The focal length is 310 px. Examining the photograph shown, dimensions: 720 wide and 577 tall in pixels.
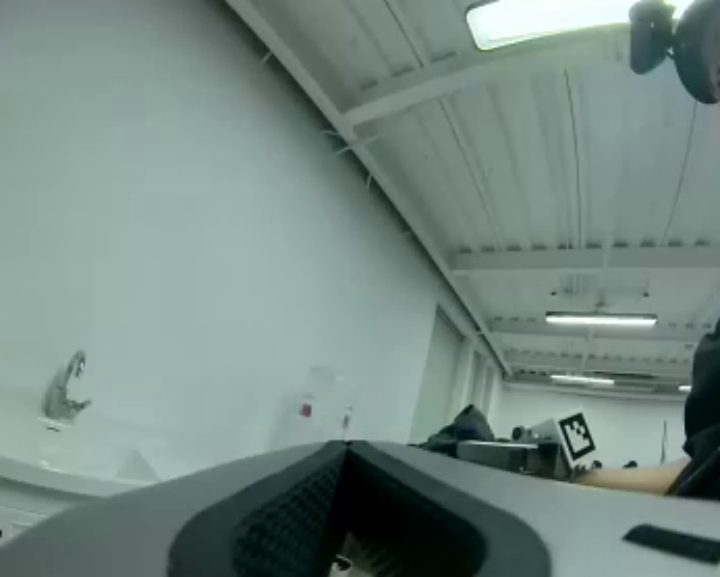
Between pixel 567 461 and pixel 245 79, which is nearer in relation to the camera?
pixel 567 461

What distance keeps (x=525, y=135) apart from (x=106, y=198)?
2264 millimetres

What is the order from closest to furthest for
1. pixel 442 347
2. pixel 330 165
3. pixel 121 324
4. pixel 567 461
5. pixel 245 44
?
1. pixel 567 461
2. pixel 121 324
3. pixel 245 44
4. pixel 330 165
5. pixel 442 347

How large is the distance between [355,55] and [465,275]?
7.955ft

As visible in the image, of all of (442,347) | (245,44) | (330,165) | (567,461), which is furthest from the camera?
(442,347)

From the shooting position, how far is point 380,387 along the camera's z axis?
8.284 ft

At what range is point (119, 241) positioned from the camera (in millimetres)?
1010

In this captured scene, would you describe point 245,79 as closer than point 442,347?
Yes

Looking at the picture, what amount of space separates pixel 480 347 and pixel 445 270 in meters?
1.968

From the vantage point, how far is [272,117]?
161.3cm

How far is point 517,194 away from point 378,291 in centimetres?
133.9

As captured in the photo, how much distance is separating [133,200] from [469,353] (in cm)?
438.0

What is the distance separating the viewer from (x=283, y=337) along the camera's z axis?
1.692 metres

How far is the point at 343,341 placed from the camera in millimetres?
2135

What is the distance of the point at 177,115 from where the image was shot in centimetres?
116.9

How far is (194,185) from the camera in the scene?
1264mm

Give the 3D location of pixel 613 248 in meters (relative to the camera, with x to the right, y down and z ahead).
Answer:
(2.284, -0.369, 2.400)

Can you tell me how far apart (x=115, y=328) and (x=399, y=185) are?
82.23 inches

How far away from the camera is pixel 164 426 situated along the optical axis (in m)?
1.131

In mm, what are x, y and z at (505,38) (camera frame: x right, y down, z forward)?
(579, -980, 982)

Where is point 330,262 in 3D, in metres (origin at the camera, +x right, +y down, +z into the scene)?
(-0.189, -0.171, 2.026)

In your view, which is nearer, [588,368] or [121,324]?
[121,324]

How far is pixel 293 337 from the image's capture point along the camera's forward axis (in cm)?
176.3
